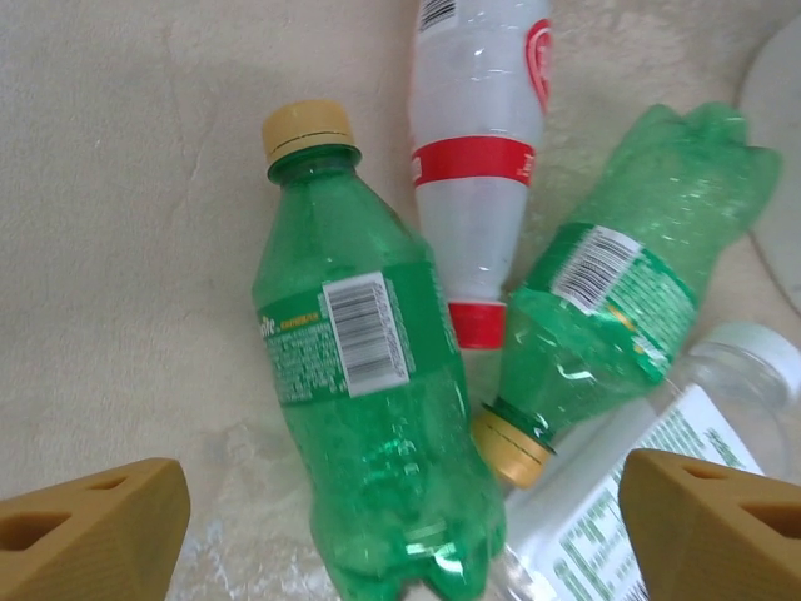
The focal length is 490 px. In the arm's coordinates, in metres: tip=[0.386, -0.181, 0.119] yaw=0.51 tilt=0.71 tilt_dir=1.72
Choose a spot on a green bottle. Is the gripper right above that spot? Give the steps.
Green bottle: pixel (363, 413)
Going straight down, the gripper lands at: (352, 450)
Error right in the picture ≈ 0.001 m
Error up in the picture ≈ 0.011 m
Picture right, in the arm's axes = (cos(yaw), sin(yaw)) = (cos(0.51), sin(0.51)) = (0.873, 0.488)
Picture up, in the arm's axes = (-sin(yaw), cos(yaw)) = (-0.488, 0.873)
Move = error right × picture right + error up × picture up = 0.001 × (0.873, 0.488) + 0.011 × (-0.488, 0.873) = (-0.004, 0.010) m
Goal = tip + move = (0.386, -0.181) + (-0.004, 0.010) = (0.382, -0.171) m
Length of the move = √((-0.004)² + 0.010²) = 0.011 m
Lined up (within 0.02 m)? 0.011 < 0.02, so yes
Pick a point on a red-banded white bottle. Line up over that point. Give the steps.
Red-banded white bottle: pixel (482, 150)
Going straight down, the gripper lands at: (352, 450)
Error right in the picture ≈ 0.045 m
Error up in the picture ≈ 0.101 m
Picture right, in the arm's axes = (cos(yaw), sin(yaw)) = (cos(0.51), sin(0.51)) = (0.873, 0.488)
Picture up, in the arm's axes = (-sin(yaw), cos(yaw)) = (-0.488, 0.873)
Move = error right × picture right + error up × picture up = 0.045 × (0.873, 0.488) + 0.101 × (-0.488, 0.873) = (-0.010, 0.110) m
Goal = tip + move = (0.386, -0.181) + (-0.010, 0.110) = (0.376, -0.071) m
Length of the move = √((-0.010)² + 0.110²) = 0.110 m
Lined up before moving (within 0.02 m)? 0.110 ≥ 0.02, so no
